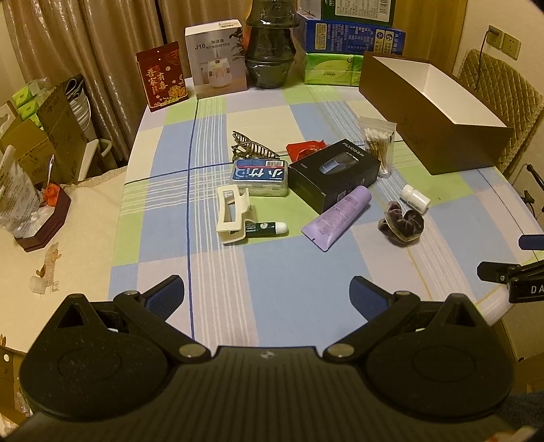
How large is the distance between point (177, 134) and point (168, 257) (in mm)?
295

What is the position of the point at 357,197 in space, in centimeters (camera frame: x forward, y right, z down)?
(33.7, 12.6, -2.6)

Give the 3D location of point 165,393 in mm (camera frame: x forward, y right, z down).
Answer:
(43, -22, 39)

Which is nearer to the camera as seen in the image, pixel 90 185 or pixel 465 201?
pixel 465 201

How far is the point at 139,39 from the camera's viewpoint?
1095 millimetres

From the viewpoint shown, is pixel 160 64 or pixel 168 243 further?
pixel 160 64

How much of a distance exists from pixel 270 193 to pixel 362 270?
0.17 metres

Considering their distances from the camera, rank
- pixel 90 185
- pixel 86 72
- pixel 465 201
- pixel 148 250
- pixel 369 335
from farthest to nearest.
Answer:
pixel 86 72, pixel 90 185, pixel 465 201, pixel 148 250, pixel 369 335

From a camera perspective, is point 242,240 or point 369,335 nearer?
point 369,335

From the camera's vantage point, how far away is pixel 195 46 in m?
0.48

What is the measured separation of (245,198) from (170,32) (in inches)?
55.98

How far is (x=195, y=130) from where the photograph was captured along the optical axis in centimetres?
50.5

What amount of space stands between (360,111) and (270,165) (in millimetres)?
314

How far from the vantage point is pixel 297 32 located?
22.05 inches

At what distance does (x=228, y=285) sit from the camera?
295 mm

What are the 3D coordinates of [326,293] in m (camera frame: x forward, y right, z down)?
(0.283, 0.070, 0.091)

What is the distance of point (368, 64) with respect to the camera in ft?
1.68

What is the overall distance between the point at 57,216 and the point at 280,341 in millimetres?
910

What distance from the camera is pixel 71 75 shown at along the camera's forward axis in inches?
42.01

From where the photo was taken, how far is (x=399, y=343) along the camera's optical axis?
0.06m

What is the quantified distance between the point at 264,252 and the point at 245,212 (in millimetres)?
57

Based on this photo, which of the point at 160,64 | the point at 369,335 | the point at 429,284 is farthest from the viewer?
the point at 160,64

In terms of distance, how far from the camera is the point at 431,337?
5.6 cm
